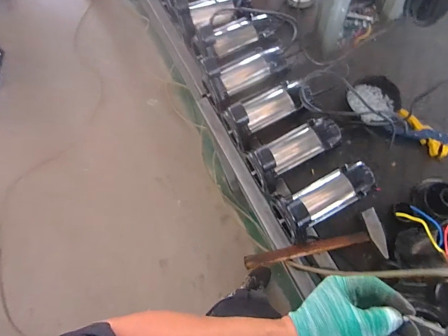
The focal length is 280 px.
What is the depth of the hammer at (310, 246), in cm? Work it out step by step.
Opposite edges: (243, 259), (387, 247)
Physical size parallel to the image plane ≈ 33.4 cm
Size in pixels = √((387 − 243)² + (259 − 247)²) = 144 px
Distance from the camera = focal length × physical size / size in pixels = 280 × 33.4 / 144 = 64.9 cm
